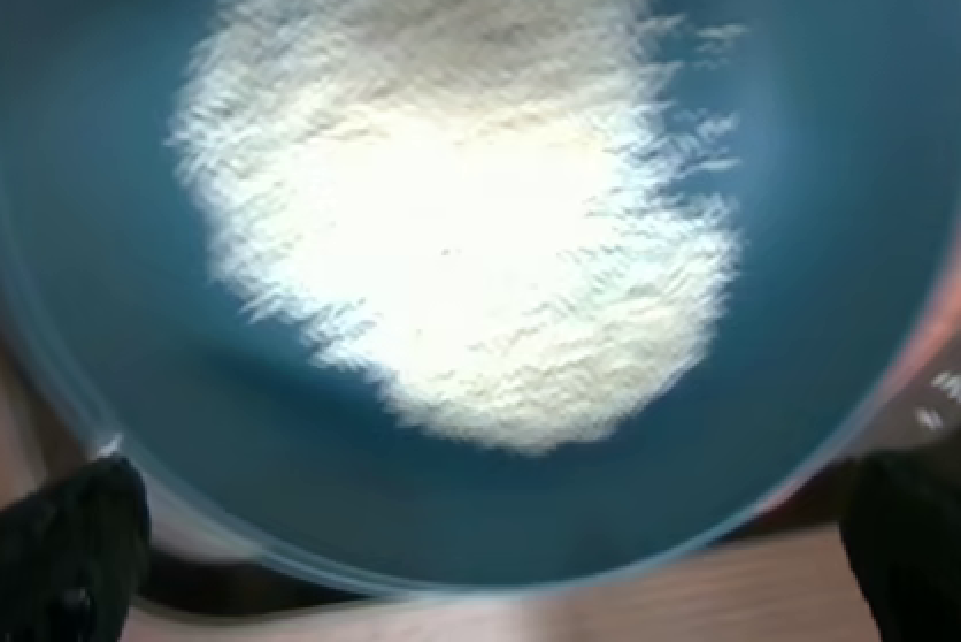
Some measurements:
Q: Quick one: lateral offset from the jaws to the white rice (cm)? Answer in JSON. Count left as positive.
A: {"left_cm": 1.3}
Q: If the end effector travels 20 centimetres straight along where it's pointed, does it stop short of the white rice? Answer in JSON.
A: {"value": false}
